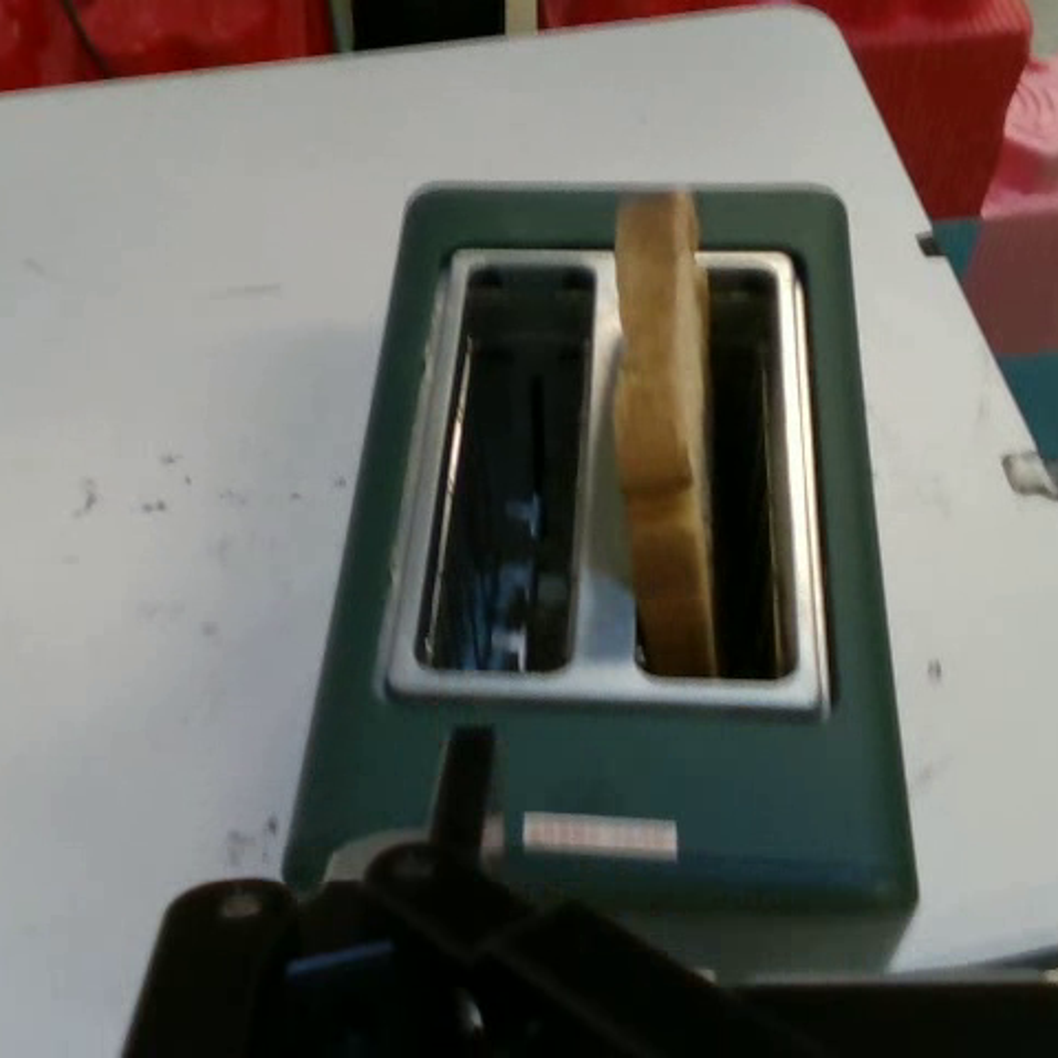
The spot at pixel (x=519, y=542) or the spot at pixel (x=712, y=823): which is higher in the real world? It's the spot at pixel (x=712, y=823).
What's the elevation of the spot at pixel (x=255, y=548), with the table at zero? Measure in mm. It's 0 millimetres up.
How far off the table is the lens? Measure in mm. It's 408 millimetres up.
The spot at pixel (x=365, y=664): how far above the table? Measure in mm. It's 158 millimetres up.
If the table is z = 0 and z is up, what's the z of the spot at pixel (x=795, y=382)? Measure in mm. It's 158 millimetres up.
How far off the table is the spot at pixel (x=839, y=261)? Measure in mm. It's 157 millimetres up.
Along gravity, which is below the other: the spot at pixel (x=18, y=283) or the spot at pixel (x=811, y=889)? It's the spot at pixel (x=18, y=283).
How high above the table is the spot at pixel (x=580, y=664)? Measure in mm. It's 161 millimetres up.
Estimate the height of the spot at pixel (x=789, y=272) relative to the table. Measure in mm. It's 160 millimetres up.
